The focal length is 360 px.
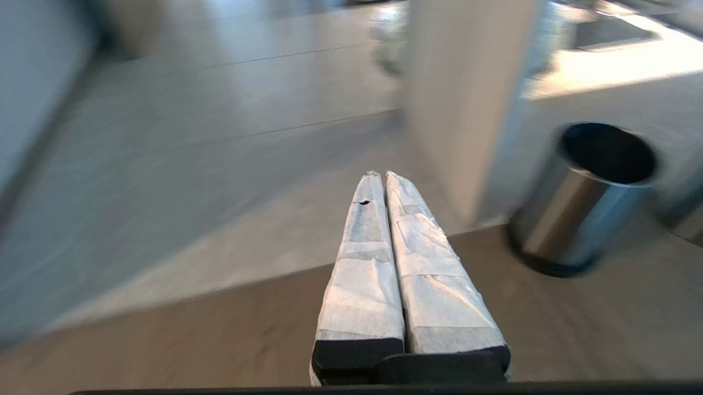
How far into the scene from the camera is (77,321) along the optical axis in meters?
0.82

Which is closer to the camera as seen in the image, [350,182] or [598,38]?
[350,182]

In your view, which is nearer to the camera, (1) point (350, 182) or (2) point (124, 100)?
(1) point (350, 182)

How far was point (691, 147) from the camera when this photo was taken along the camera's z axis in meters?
1.15

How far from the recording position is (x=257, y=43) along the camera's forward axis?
72.94 inches

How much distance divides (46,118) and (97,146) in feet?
0.79

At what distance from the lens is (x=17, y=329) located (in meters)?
0.81

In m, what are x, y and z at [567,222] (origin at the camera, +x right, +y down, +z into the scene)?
(0.456, 0.038, 0.746)

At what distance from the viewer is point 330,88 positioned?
1.50 metres

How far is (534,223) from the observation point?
2.679 ft

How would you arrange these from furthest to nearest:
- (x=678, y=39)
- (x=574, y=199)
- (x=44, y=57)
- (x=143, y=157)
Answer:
1. (x=678, y=39)
2. (x=44, y=57)
3. (x=143, y=157)
4. (x=574, y=199)

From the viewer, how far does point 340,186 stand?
108.9cm

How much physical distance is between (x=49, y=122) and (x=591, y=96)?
2059 mm

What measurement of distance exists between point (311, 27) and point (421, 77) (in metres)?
1.17

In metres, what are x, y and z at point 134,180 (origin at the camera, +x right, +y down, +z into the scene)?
(-0.695, -0.077, 1.143)

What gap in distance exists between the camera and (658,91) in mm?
1391

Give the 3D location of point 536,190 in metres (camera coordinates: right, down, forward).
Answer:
(0.411, -0.032, 0.786)

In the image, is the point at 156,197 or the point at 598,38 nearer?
the point at 156,197

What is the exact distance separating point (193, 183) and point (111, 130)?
510mm

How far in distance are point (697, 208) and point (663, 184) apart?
199 mm

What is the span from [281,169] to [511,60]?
74.4cm

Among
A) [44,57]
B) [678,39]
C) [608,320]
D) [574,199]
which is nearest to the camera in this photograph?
[574,199]

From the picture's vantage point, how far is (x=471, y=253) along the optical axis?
90.6cm
